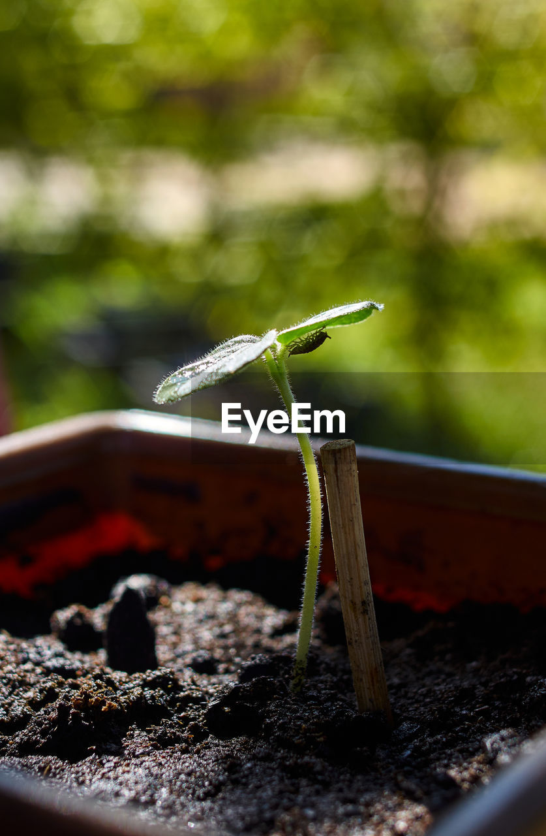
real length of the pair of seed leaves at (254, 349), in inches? 1.8 inches
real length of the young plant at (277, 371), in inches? 2.6 inches
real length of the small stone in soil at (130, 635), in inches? 0.8 inches
